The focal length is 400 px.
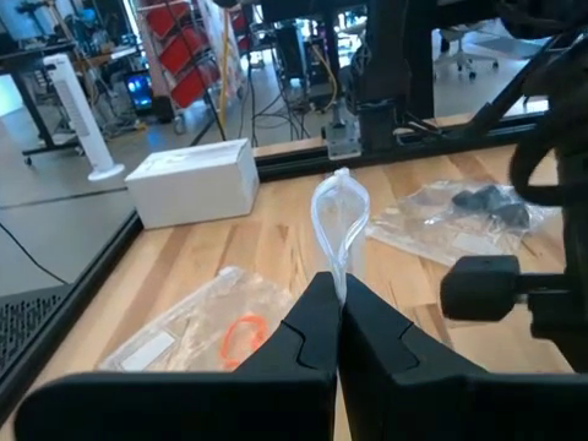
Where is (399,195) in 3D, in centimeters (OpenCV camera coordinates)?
(13.9, -3.3, 51.8)

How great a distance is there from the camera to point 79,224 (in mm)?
2487

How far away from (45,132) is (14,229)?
1.452 metres

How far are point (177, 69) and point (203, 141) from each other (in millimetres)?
701

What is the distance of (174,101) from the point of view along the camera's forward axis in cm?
366.9

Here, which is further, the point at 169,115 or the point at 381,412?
the point at 169,115

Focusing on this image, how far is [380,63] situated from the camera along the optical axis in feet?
1.861

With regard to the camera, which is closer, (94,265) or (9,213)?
(94,265)

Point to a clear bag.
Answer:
(183, 324)

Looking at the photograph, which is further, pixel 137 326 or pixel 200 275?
pixel 200 275

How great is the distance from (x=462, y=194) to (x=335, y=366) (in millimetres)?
458

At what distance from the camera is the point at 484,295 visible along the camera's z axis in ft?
0.703

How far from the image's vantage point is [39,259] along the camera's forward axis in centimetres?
218.9

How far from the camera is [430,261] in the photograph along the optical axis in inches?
15.27

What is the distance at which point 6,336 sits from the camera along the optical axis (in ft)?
2.176

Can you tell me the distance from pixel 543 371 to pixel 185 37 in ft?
12.191

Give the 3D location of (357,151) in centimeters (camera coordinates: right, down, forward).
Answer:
(10.0, -10.9, 62.6)

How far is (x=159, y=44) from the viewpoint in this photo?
3.463 m
